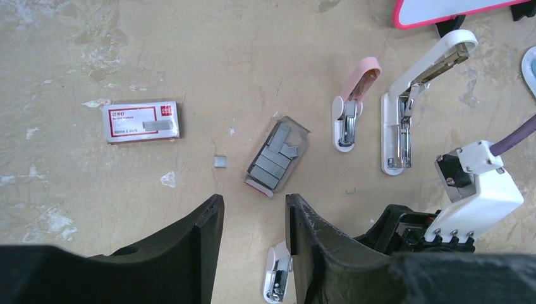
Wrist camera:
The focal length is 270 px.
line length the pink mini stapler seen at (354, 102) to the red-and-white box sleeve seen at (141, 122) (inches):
9
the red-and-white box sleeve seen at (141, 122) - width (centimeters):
4
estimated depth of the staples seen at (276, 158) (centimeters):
31
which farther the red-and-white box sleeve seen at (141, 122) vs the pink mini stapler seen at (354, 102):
pink mini stapler
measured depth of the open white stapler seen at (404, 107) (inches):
13
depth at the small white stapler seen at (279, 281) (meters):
0.30
